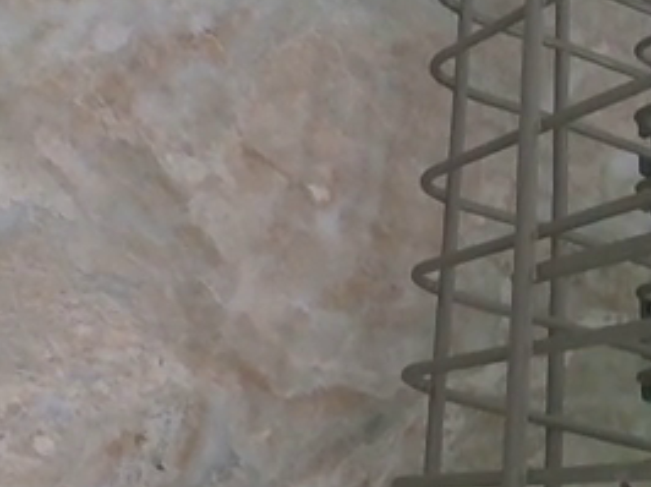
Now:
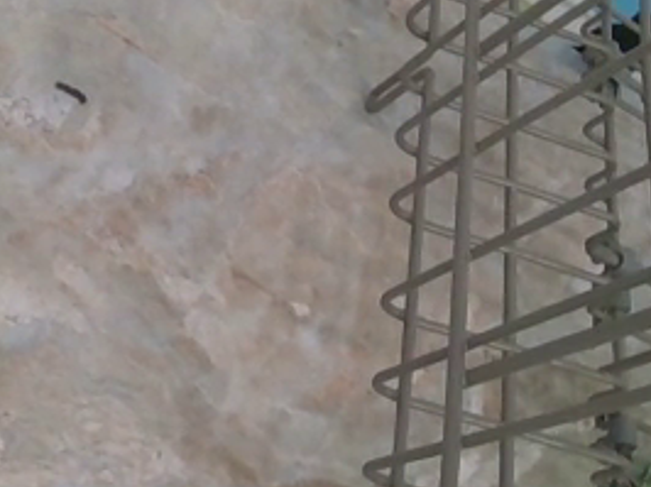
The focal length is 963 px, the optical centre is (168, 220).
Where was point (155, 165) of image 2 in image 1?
[154, 21]
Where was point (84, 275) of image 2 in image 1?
[72, 151]
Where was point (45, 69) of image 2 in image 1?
out of view
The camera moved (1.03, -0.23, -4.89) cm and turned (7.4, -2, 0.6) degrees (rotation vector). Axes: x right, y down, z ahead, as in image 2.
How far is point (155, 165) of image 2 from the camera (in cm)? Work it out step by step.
In image 1: (154, 21)
Lens distortion: small
Corrected for the turn = (154, 21) rotated by (-7.4, 2, -0.6) degrees = (186, 148)
Shift in x = 186 - 155 = 31 px
Pixels from centre = 186 - 168 = 18 px
Depth = (focal length * move right - pixels from centre * move ahead) / shift = (963 * 1.03 - 18 * (-4.89)) / 31 = (991.89 - (-88.02)) / 31 = 1079.91 / 31 = 34.8 cm
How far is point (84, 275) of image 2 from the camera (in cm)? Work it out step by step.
In image 1: (72, 151)
Lens distortion: small
Corrected for the turn = (72, 151) rotated by (-7.4, 2, -0.6) degrees = (106, 276)
Shift in x = 106 - 84 = 22 px
Pixels from centre = 106 - 168 = -62 px
Depth = (focal length * move right - pixels from centre * move ahead) / shift = (963 * 1.03 - (-62) * (-4.89)) / 22 = (991.89 - 303.18) / 22 = 688.71 / 22 = 31.3 cm
